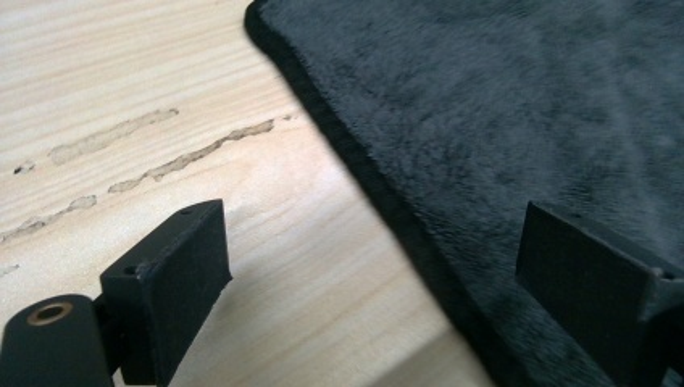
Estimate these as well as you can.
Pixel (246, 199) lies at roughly 118mm from the camera.
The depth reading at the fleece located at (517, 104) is 146mm.
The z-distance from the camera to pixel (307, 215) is 116mm.
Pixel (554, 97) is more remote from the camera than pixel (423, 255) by 36mm.
